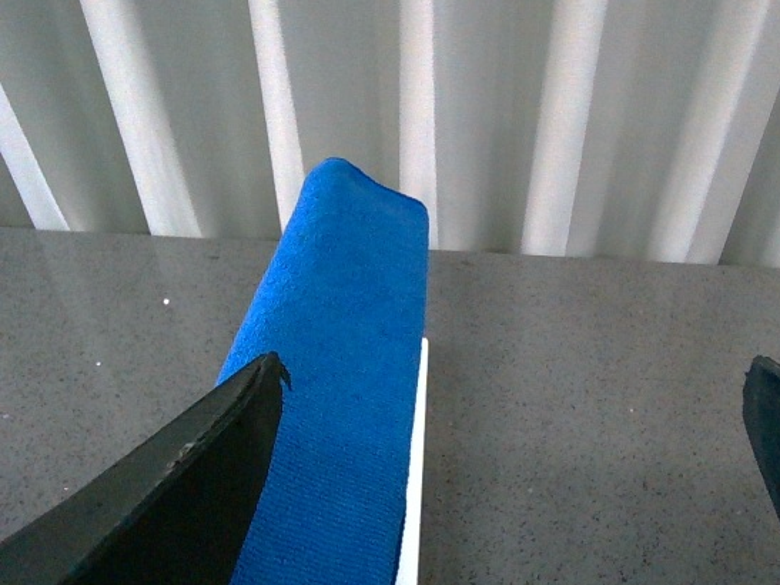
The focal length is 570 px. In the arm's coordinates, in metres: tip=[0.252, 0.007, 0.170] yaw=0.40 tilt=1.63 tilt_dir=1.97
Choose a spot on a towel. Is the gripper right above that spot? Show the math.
Towel: at (335, 378)
Going straight down, the gripper lands: below the picture
Gap right in the picture ≈ -0.059 m
Gap up in the picture ≈ 0.122 m
Picture right, in the arm's axes = (cos(yaw), sin(yaw)) = (cos(0.40), sin(0.40)) = (0.921, 0.389)
Picture up, in the arm's axes = (-sin(yaw), cos(yaw)) = (-0.389, 0.921)
Move = gap right * picture right + gap up * picture up = -0.059 * (0.921, 0.389) + 0.122 * (-0.389, 0.921) = (-0.102, 0.089) m
Goal = tip + move = (0.252, 0.007) + (-0.102, 0.089) = (0.150, 0.096) m
Distance to move = sqrt((-0.102)^2 + 0.089^2) = 0.135 m
Lined up (within 0.02 m)? 0.135 >= 0.02, so no
